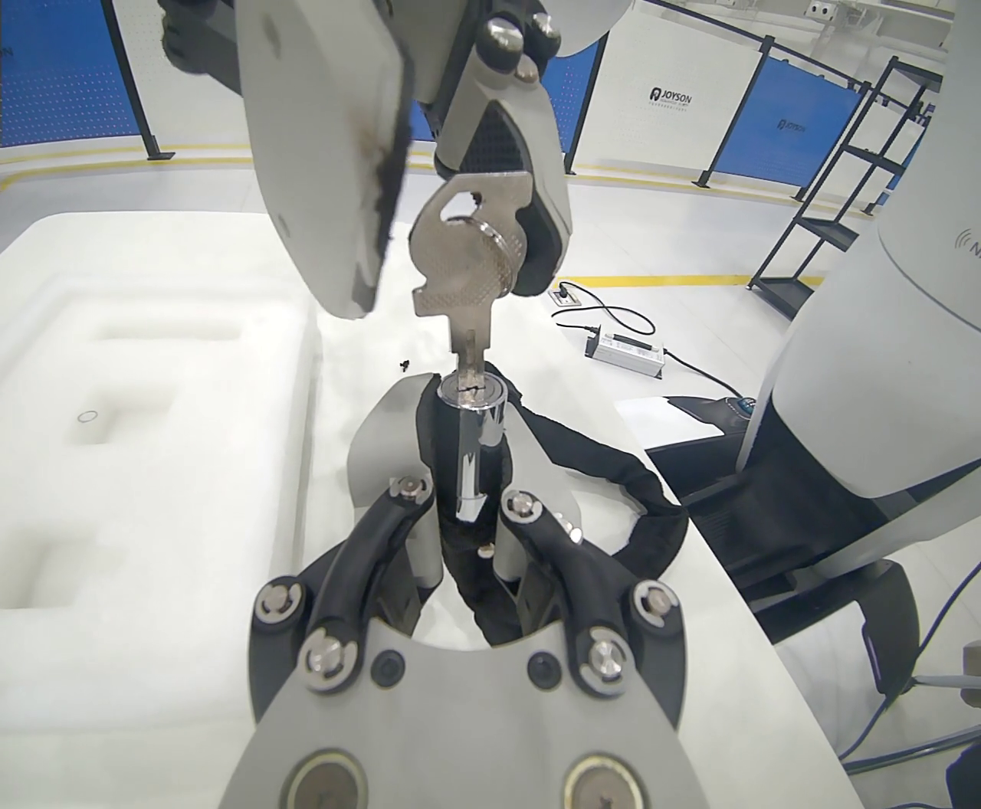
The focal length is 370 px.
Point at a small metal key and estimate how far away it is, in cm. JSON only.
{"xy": [471, 260], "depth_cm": 7.7}
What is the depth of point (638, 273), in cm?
201.1
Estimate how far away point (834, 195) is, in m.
3.55
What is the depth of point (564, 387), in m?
0.35
